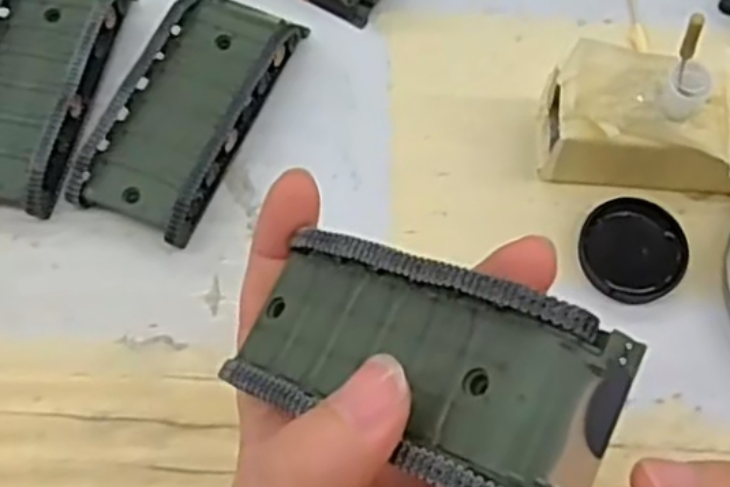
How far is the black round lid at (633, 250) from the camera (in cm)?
29.6
